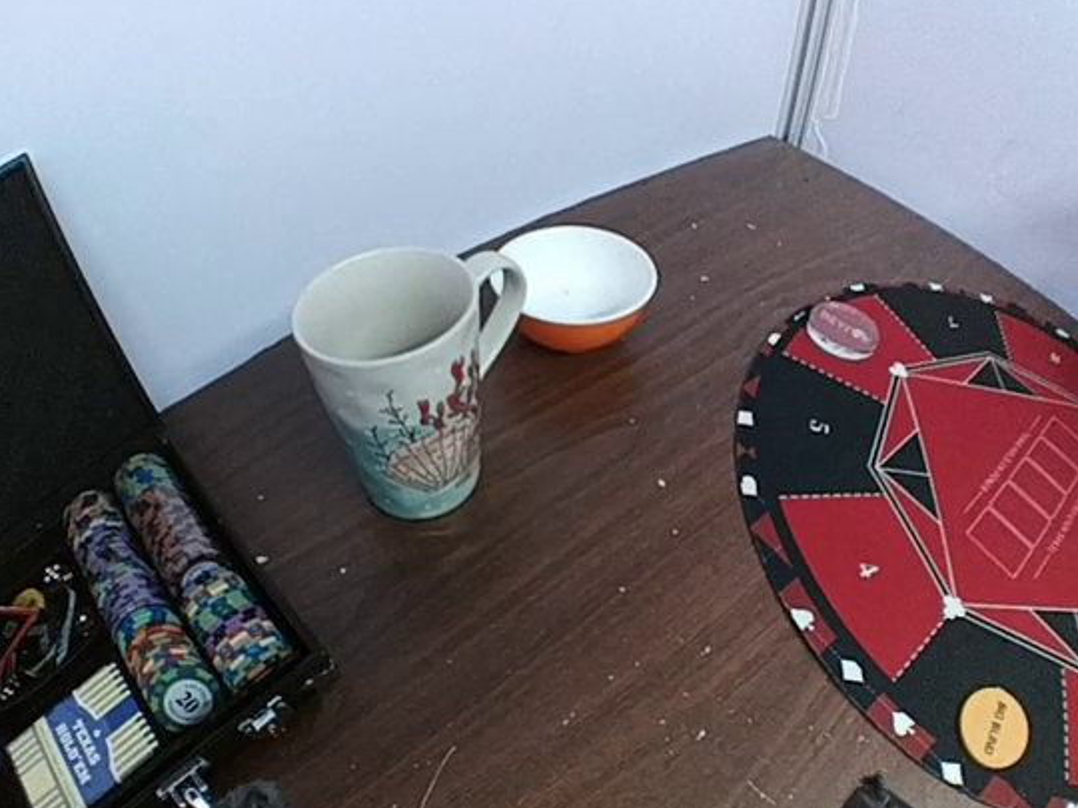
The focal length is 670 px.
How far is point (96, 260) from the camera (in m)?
0.358
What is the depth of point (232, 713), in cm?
28.8
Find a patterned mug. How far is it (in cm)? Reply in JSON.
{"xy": [392, 400], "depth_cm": 30.2}
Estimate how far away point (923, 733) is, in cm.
31.4
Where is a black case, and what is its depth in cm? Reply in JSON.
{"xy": [24, 404], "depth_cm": 32.3}
